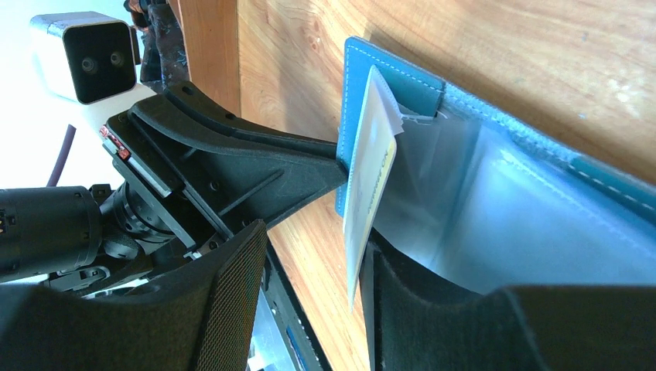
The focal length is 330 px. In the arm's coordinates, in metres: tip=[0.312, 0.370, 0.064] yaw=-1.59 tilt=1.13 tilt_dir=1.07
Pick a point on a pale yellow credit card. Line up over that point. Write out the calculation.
Pale yellow credit card: pixel (369, 167)
Spot straight below the gripper: (386, 206)
Gap right in the picture ≈ 0.027 m (as if seen from straight overhead; perspective puts the point's pixel left of the landing spot)
Gap up in the picture ≈ 0.038 m
Picture right, in the arm's axes = (cos(yaw), sin(yaw)) = (cos(-1.59), sin(-1.59)) = (-0.019, -1.000)
Picture up, in the arm's axes = (-sin(yaw), cos(yaw)) = (1.000, -0.019)
Move = gap right · picture right + gap up · picture up = 0.027 · (-0.019, -1.000) + 0.038 · (1.000, -0.019) = (0.037, -0.028) m
New position = tip + move = (0.312, 0.370) + (0.037, -0.028) = (0.349, 0.342) m
Length of the move = √(0.037² + (-0.028)²) = 0.046 m
Lined up to begin with (within 0.02 m)? 0.046 ≥ 0.02, so no
